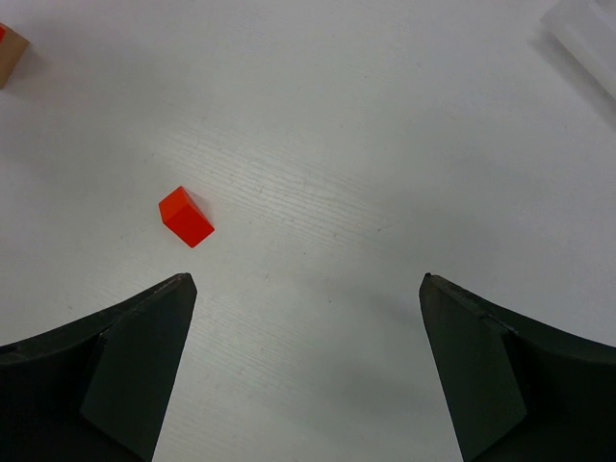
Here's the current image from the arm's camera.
[request] On screen, is the tan block @ x=15, y=47 positioned down or up compared with the red block @ x=183, y=217?
A. down B. up
[reply] B
[request] left or right: which way does the tan block @ x=15, y=47 go to reach the red block @ x=183, y=217?
A. left B. right
[reply] B
[request] Would the red block @ x=183, y=217 be too wide to fit between fingers spread 13mm apart?
A. No B. Yes
[reply] B
